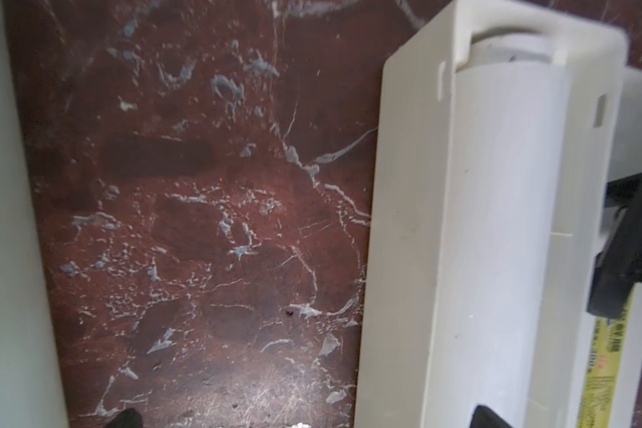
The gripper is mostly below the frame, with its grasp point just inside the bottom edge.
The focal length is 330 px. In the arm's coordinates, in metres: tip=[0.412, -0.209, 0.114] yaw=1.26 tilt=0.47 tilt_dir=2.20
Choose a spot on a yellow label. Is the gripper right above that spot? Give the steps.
Yellow label: pixel (602, 391)
Where the gripper would land: (256, 314)
Error right in the picture ≈ 0.221 m
Error up in the picture ≈ -0.059 m
Picture right, in the arm's axes = (cos(yaw), sin(yaw)) = (cos(1.26), sin(1.26)) = (0.306, 0.952)
Picture up, in the arm's axes = (-sin(yaw), cos(yaw)) = (-0.952, 0.306)
Move = error right · picture right + error up · picture up = 0.221 · (0.306, 0.952) + (-0.059) · (-0.952, 0.306) = (0.124, 0.192) m
Target = tip + move = (0.412, -0.209) + (0.124, 0.192) = (0.536, -0.017) m
Length of the move = √(0.124² + 0.192²) = 0.229 m
Lined up (within 0.02 m)? 0.229 ≥ 0.02, so no
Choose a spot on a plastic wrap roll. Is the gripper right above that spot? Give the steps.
Plastic wrap roll: pixel (510, 92)
Where the gripper would land: (256, 314)
Error right in the picture ≈ 0.092 m
Error up in the picture ≈ 0.099 m
Picture right, in the arm's axes = (cos(yaw), sin(yaw)) = (cos(1.26), sin(1.26)) = (0.306, 0.952)
Picture up, in the arm's axes = (-sin(yaw), cos(yaw)) = (-0.952, 0.306)
Move = error right · picture right + error up · picture up = 0.092 · (0.306, 0.952) + 0.099 · (-0.952, 0.306) = (-0.066, 0.118) m
Target = tip + move = (0.412, -0.209) + (-0.066, 0.118) = (0.346, -0.091) m
Length of the move = √((-0.066)² + 0.118²) = 0.135 m
Lined up (within 0.02 m)? 0.135 ≥ 0.02, so no
